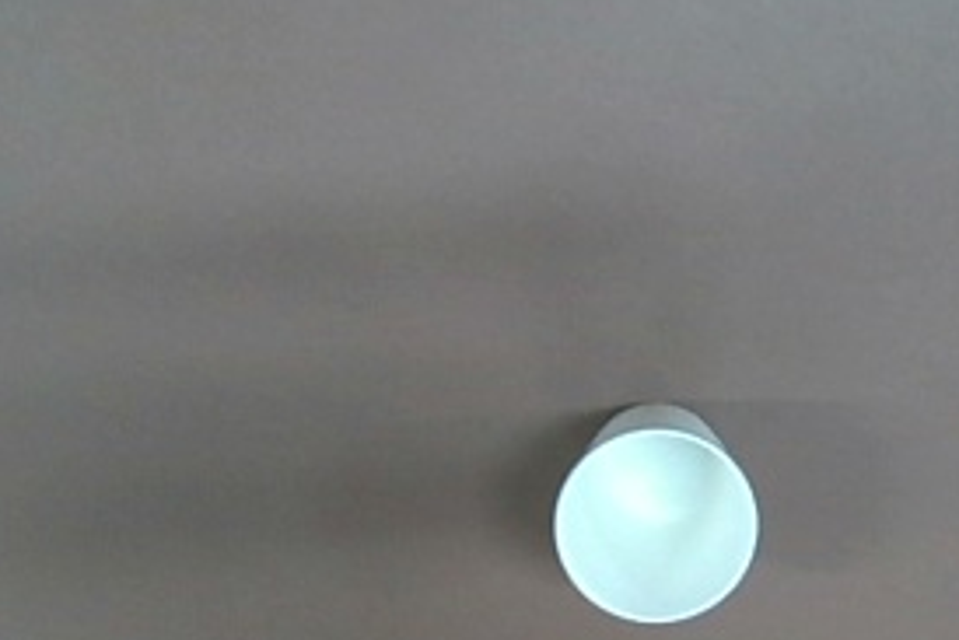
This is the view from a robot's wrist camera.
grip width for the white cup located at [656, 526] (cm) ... 7.8
